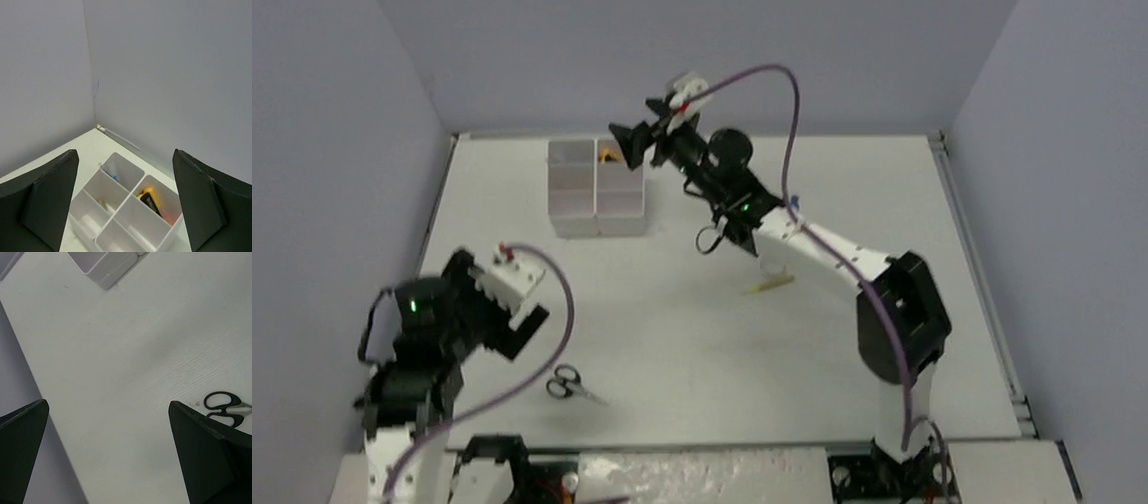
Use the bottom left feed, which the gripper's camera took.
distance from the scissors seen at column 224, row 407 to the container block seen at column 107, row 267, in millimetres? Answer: 312 millimetres.
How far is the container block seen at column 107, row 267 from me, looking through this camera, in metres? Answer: 0.372 metres.
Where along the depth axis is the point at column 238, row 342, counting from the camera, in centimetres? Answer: 32.5 centimetres.
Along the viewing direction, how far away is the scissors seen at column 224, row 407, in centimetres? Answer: 32.4 centimetres.
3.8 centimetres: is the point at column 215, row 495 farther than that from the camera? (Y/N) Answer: Y.
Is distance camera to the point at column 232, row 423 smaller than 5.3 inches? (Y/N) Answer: N.
